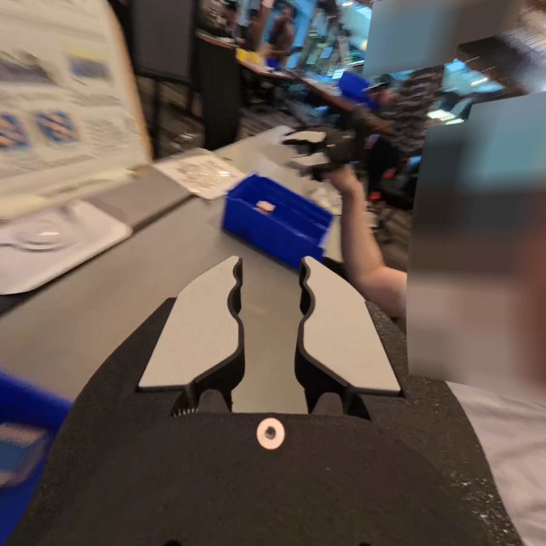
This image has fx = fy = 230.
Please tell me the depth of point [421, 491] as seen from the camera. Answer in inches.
roughly 1.7 inches
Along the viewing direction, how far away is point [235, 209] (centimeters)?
roughly 56.6 centimeters
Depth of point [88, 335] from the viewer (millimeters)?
roughly 331 millimeters
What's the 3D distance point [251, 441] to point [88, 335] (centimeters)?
roughly 38.9 centimeters
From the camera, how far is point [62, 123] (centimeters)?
roughly 29.1 centimeters
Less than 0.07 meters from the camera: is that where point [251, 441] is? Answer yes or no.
yes
